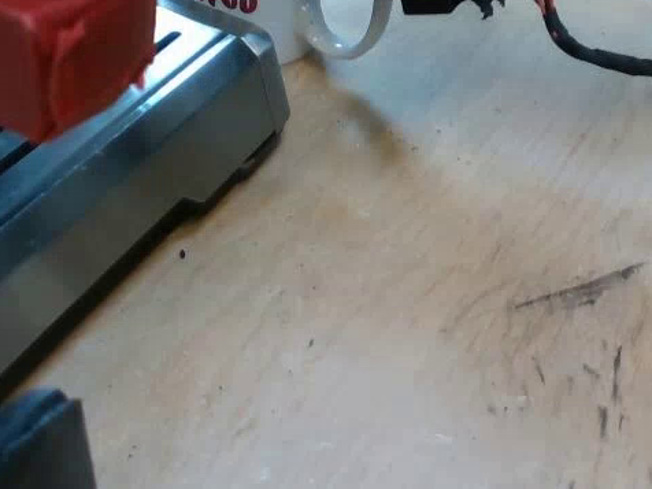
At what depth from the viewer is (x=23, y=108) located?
8.7cm

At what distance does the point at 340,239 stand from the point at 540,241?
86 millimetres

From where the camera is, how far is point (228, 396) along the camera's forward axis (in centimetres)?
28.1

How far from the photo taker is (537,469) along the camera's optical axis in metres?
0.270

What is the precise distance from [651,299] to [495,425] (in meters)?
0.097

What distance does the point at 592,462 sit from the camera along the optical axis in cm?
27.4

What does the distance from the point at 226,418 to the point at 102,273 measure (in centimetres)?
6.5

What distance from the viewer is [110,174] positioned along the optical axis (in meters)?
0.281

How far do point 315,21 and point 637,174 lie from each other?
173 millimetres

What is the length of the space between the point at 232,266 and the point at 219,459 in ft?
0.276

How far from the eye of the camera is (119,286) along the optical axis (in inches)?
12.26

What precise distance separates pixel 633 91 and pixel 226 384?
281 millimetres

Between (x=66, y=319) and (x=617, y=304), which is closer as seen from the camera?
(x=66, y=319)

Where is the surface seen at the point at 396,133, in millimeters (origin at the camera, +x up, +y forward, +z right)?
(53, 394, 33)

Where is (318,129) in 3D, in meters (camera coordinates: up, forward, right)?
(0.054, 0.391, -0.003)

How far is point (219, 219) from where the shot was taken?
341 mm

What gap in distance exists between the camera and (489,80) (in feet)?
1.425

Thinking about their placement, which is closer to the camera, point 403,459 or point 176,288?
point 403,459

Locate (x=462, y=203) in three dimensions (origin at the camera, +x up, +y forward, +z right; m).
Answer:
(0.018, 0.362, 0.060)

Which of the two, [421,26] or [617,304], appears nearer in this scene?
[617,304]

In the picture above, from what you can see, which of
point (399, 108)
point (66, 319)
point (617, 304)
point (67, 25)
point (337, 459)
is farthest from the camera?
point (399, 108)

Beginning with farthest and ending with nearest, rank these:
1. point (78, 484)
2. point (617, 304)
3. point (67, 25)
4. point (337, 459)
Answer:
1. point (617, 304)
2. point (337, 459)
3. point (78, 484)
4. point (67, 25)

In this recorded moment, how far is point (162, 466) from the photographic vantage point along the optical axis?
26.1 centimetres
